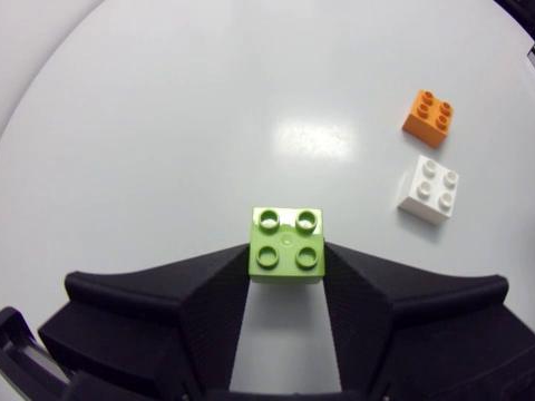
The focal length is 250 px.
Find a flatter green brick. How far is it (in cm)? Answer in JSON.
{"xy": [288, 228], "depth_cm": 11.2}
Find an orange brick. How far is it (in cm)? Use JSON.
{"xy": [426, 124], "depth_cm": 15.3}
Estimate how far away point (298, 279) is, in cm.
10.4
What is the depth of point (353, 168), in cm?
16.1
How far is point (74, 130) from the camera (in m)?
0.190
